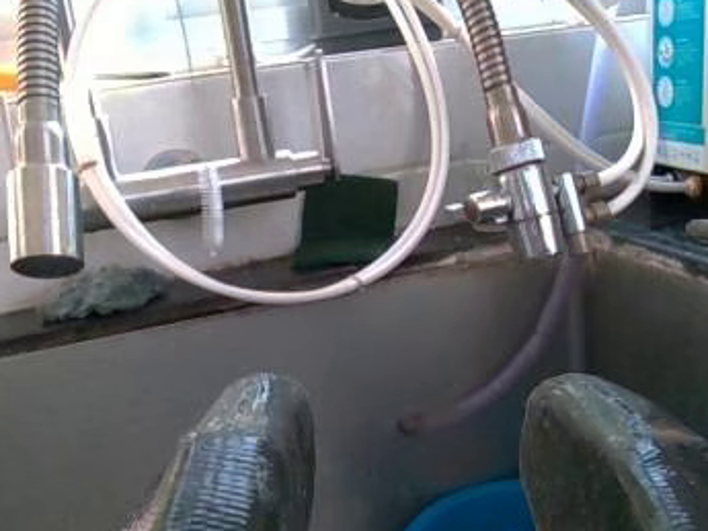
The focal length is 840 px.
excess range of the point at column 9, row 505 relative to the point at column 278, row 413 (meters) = 0.392
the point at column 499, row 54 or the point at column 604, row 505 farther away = point at column 499, row 54
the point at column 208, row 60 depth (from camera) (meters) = 0.541
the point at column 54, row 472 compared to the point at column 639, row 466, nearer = point at column 639, row 466
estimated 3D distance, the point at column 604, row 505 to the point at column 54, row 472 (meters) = 0.468
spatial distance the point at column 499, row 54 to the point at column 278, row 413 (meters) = 0.310
